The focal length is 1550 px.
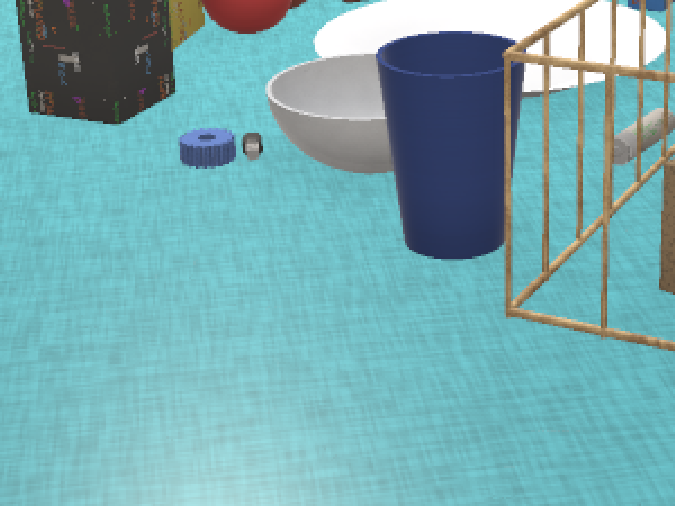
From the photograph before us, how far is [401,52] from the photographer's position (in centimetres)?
84.4

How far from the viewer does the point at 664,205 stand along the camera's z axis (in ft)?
2.529

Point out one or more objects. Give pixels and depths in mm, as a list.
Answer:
- battery [651, 136]: 961 mm

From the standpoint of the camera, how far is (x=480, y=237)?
833 mm

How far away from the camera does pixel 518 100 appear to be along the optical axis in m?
0.812

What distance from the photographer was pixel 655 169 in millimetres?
930
